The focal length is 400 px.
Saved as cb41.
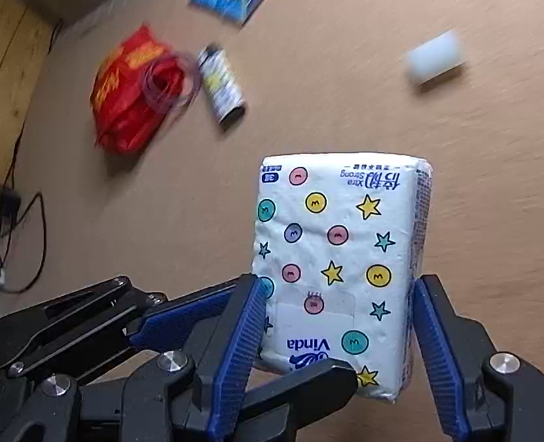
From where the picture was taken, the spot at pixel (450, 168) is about 184 mm away.
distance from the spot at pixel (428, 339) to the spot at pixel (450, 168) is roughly 117 mm
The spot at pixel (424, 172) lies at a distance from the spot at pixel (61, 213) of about 448 mm.
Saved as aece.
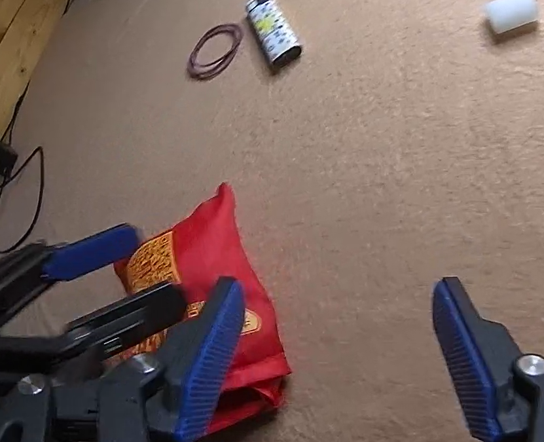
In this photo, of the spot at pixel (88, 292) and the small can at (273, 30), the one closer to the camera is the small can at (273, 30).
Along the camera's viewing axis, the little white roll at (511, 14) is 164 mm out.
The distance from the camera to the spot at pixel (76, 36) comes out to 529 mm.
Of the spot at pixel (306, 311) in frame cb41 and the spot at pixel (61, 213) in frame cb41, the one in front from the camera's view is the spot at pixel (306, 311) in frame cb41.
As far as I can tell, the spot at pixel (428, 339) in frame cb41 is 93 mm from the camera.
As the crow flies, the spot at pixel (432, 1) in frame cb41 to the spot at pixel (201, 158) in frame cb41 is 195 mm.
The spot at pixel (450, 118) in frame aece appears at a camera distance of 184 mm.
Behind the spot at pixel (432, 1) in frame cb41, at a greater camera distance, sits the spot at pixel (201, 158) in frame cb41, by 94 mm.
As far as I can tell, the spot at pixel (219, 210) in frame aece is 213 mm from the camera.
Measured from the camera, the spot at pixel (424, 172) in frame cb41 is 110 mm away.
